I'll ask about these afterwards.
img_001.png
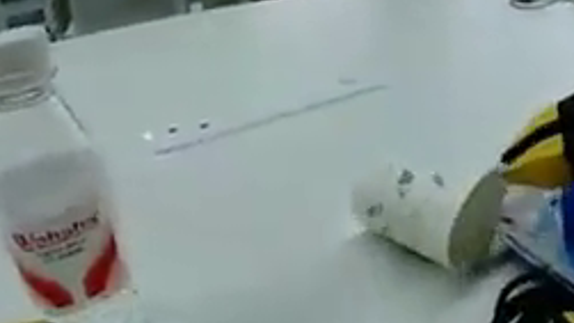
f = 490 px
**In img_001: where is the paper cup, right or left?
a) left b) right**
b

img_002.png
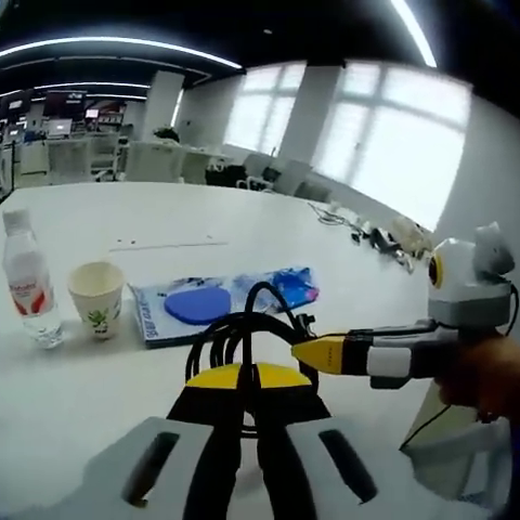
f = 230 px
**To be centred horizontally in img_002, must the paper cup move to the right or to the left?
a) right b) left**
a

